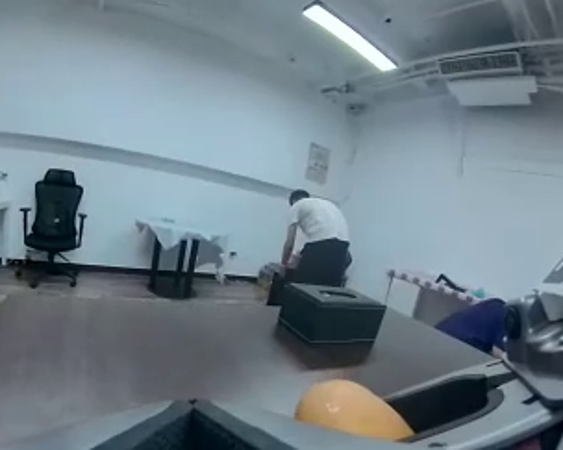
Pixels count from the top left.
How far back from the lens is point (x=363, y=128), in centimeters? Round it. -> about 491 centimeters
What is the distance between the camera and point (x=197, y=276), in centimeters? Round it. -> about 366 centimeters
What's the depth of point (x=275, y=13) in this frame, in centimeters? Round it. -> about 305 centimeters
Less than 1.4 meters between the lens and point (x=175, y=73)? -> no
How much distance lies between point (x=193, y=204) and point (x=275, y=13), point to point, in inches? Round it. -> about 101 inches
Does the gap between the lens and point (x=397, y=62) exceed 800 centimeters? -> no
